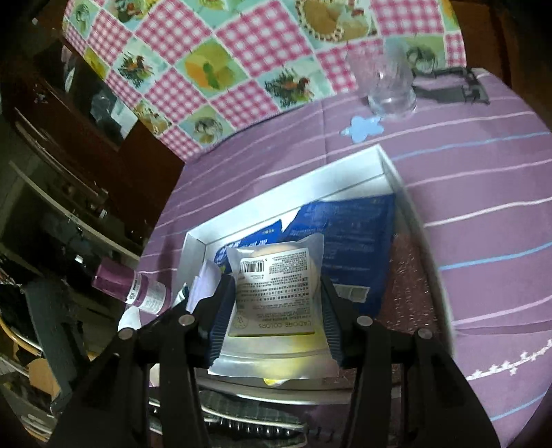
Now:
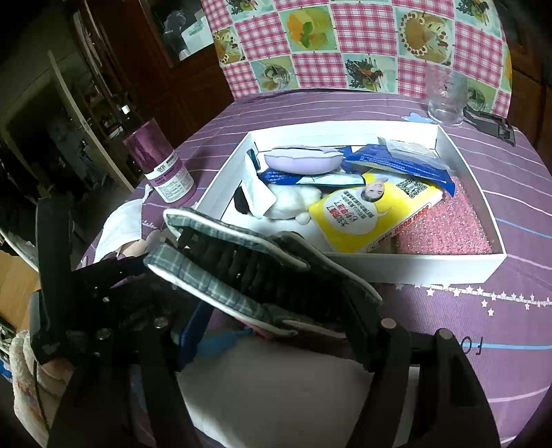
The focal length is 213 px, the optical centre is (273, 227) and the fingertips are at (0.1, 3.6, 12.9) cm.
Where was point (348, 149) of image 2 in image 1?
[279, 225]
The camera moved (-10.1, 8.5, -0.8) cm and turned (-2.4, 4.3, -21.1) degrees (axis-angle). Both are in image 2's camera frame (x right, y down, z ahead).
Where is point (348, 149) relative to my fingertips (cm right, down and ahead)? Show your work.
In image 1: (279, 225)
Lens distortion: too large to triangulate
Estimated depth ≈ 25.0 cm
Right of the camera ≈ 9.8 cm
Down from the camera ≈ -10.2 cm
From the fingertips = (right, down, depth) - fingertips = (9.8, -10.2, 25.0) - (0.1, 3.6, 12.9) = (9.7, -13.8, 12.1) cm
Between the fingers? no
